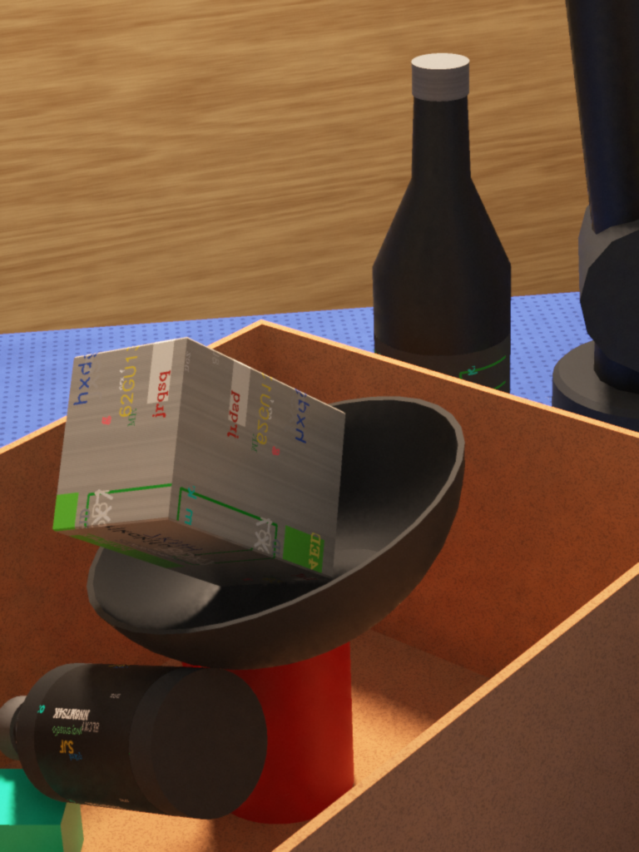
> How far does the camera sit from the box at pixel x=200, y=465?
about 30.7 inches
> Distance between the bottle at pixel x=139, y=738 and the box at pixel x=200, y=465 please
about 4.5 inches
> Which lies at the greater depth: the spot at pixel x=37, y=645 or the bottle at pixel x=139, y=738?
the spot at pixel x=37, y=645
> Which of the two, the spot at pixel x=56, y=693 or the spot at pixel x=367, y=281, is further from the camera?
the spot at pixel x=367, y=281
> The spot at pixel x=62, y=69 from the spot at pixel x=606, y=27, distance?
about 84.1 inches
